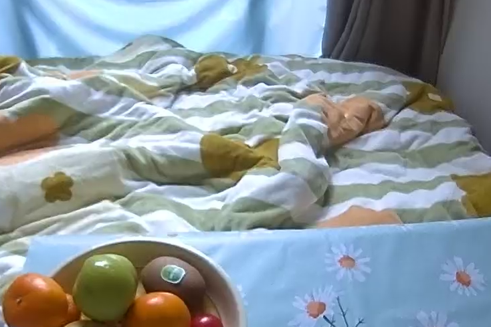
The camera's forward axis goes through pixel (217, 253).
- With axes x right, y down, z forward, give the vector in centimeters that goes from the camera to the kiwi.
= [-3.8, 5.6, 36.6]
- Using a camera-centered coordinate system with x right, y down, z forward, where is the green apple, in centimeters?
= [-8.7, 5.6, 31.0]
